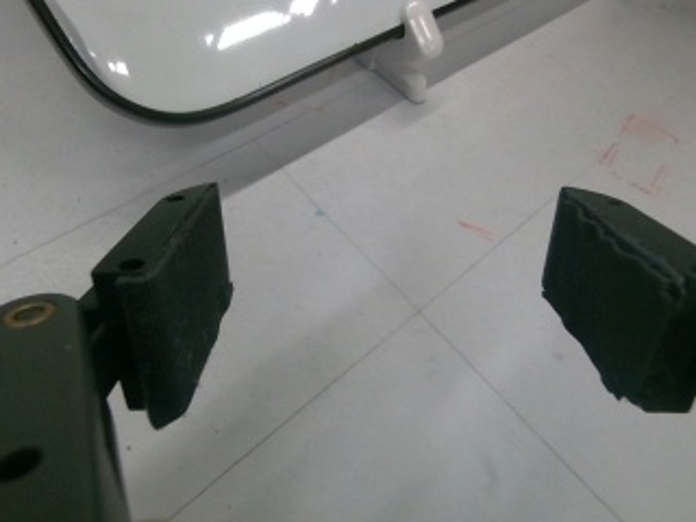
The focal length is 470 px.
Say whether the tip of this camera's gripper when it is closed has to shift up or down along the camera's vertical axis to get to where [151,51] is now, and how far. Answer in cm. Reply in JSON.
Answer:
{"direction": "up", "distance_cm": 5.6}

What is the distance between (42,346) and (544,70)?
0.778ft

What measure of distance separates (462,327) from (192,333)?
0.093 metres

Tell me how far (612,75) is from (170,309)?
246 mm

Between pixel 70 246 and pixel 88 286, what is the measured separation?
1.6 centimetres

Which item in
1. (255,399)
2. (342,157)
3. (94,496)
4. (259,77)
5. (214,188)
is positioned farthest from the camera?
(342,157)

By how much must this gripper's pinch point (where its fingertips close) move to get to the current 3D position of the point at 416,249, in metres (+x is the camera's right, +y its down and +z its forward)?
(0.017, 0.000, 0.059)

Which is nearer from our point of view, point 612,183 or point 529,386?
point 529,386

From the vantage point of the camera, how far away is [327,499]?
12.2cm

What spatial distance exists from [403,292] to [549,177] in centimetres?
8.6

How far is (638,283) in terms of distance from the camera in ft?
0.255

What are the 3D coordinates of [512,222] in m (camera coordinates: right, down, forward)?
(0.062, -0.014, 0.177)

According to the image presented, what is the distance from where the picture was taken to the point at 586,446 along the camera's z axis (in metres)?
0.137

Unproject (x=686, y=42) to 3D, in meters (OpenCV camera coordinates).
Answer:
(0.188, -0.122, 0.256)

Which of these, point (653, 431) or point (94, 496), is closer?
point (94, 496)

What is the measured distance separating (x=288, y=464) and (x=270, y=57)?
4.91 inches

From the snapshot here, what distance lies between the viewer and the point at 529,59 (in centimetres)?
23.0

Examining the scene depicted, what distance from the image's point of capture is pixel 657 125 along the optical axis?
217 mm

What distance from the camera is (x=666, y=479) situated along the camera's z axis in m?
0.134

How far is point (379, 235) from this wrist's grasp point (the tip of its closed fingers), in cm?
6.0

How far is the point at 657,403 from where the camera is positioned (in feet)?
0.257

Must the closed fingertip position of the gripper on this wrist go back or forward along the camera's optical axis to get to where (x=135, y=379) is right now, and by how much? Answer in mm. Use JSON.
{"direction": "back", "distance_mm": 29}

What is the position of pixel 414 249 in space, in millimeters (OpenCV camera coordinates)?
(23, -4, 166)

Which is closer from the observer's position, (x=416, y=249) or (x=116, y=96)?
(x=116, y=96)

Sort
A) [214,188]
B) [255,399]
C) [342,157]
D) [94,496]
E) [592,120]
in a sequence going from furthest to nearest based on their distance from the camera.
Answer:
[592,120] → [342,157] → [255,399] → [214,188] → [94,496]

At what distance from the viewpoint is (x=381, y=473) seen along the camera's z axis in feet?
0.416

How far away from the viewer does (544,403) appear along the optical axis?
142 mm
